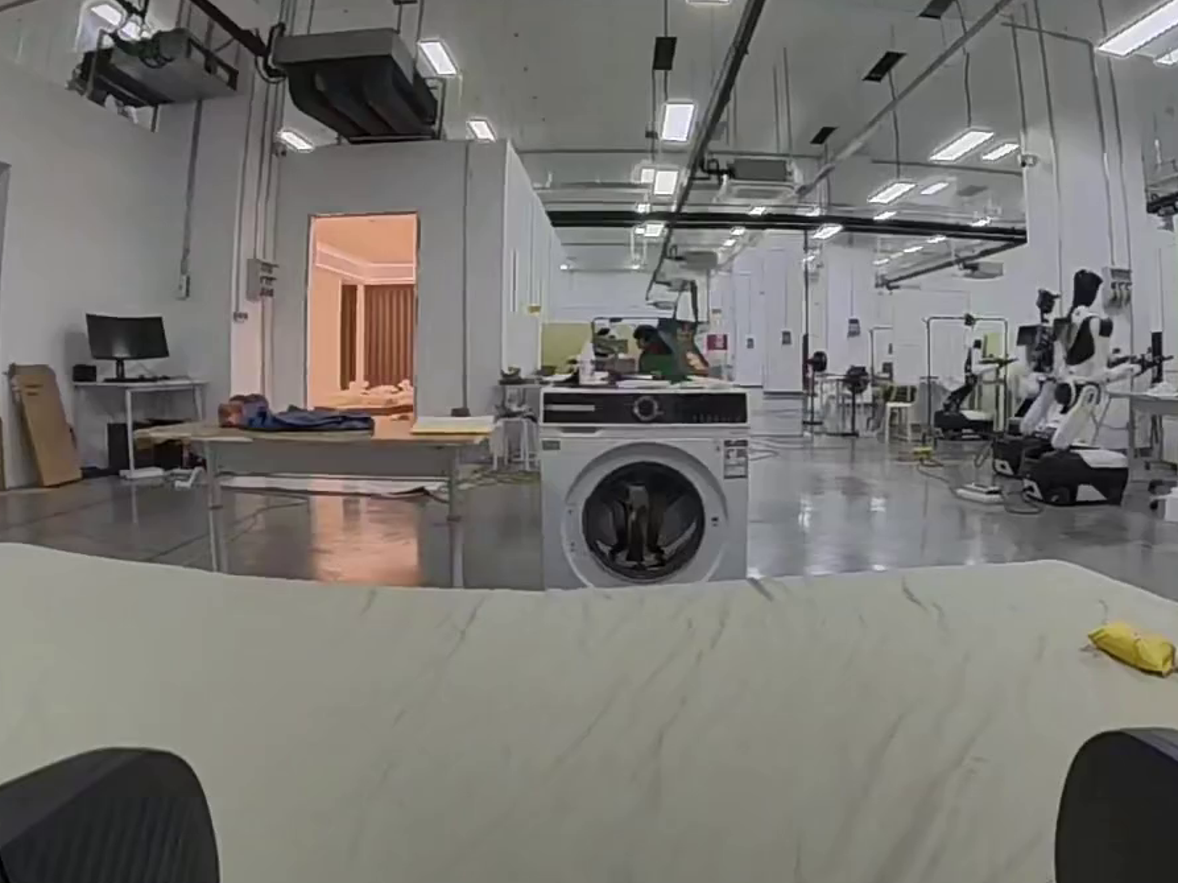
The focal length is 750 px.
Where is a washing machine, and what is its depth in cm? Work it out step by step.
Pixel: (640, 462)
Opposite edges: (541, 485), (747, 485)
Size in pixels = 747 − 541 = 206 px
Physical size ≈ 58.5 cm
Distance from the camera = focal length × physical size / size in pixels = 750 × 58.5 / 206 = 213.0 cm
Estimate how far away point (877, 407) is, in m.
8.202
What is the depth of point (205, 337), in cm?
604.2
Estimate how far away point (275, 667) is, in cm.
75.7
